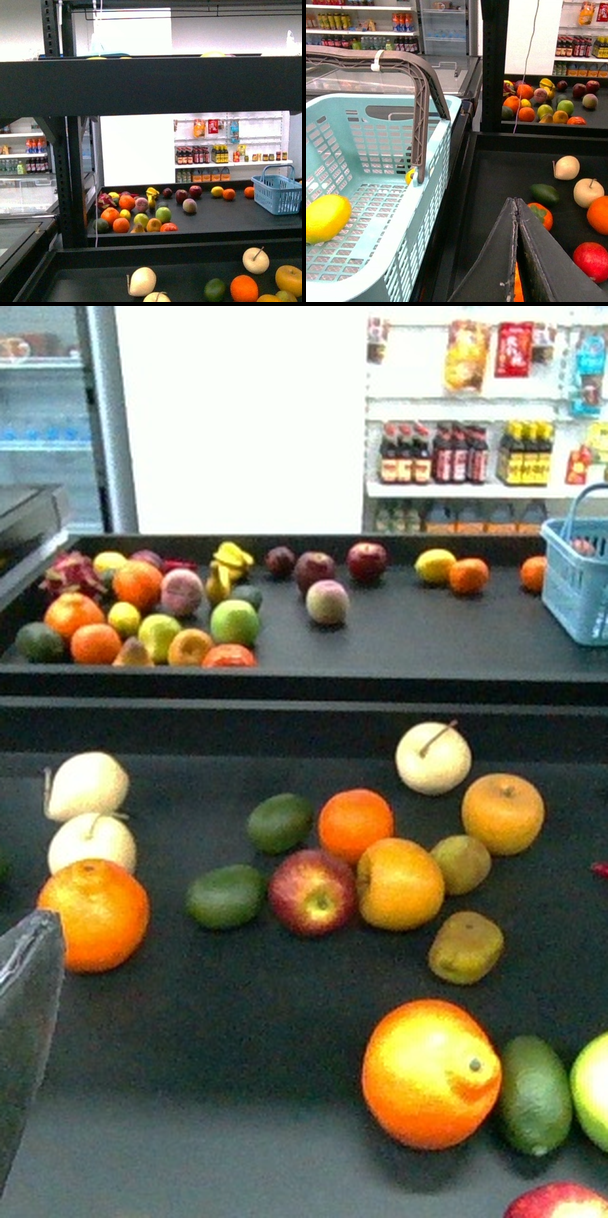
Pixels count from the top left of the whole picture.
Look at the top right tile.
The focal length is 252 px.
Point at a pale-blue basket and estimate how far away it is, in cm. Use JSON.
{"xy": [384, 132], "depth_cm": 49.9}
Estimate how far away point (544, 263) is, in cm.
6.7
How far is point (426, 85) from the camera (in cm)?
26.0
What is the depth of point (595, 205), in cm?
64.2
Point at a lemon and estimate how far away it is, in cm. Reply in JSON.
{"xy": [324, 218], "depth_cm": 37.7}
